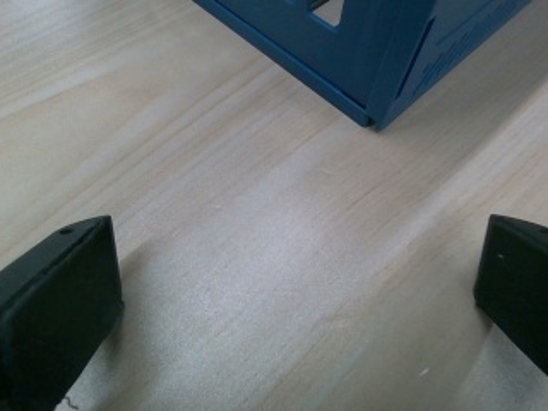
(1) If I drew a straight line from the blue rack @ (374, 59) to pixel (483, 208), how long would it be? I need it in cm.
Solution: 5.5 cm.
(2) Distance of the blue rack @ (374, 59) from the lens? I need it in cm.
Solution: 10.6 cm.
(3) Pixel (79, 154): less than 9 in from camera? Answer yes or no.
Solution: Yes.
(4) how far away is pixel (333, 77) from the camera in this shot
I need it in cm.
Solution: 12.2 cm.
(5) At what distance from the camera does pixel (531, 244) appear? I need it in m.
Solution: 0.070 m.
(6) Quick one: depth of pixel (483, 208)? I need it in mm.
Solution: 113 mm.
